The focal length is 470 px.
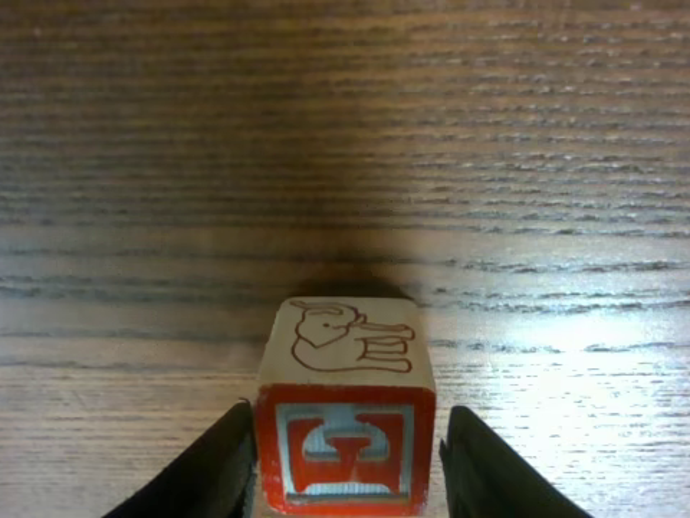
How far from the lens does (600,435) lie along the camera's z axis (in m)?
0.117

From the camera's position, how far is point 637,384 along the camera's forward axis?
0.111 metres

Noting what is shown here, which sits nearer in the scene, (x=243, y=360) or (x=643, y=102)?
(x=643, y=102)

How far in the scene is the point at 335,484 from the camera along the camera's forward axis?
83mm

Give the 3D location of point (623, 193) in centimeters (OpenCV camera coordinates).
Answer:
(5.7, -1.3, 9.4)

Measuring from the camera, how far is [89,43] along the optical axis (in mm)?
86

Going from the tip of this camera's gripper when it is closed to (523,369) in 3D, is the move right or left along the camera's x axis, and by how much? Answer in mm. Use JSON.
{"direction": "right", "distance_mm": 42}

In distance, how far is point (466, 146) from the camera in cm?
9.1

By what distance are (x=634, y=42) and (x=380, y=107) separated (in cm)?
4.8

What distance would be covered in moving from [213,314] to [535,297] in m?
0.072

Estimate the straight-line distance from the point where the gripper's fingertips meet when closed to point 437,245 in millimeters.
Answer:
42

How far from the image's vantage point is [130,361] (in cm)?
11.2

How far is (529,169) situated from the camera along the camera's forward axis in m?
0.093

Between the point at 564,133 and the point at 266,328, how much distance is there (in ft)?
0.246

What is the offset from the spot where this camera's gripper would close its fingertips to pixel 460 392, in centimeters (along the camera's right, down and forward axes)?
(2.7, -0.2, 1.8)

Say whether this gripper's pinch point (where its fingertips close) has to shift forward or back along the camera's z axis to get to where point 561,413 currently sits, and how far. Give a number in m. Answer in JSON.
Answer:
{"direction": "forward", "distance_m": 0.020}

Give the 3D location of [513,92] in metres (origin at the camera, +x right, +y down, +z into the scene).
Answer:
(0.032, -0.031, 0.087)

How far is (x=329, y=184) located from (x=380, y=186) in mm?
10

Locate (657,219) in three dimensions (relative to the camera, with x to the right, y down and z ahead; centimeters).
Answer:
(6.5, -0.8, 9.6)

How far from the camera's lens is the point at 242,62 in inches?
3.41

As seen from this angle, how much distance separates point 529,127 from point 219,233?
0.066m

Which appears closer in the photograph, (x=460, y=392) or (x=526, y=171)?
(x=526, y=171)

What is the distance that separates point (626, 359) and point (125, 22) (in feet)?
0.418

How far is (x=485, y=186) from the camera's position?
0.309ft

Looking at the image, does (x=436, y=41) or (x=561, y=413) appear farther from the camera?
(x=561, y=413)
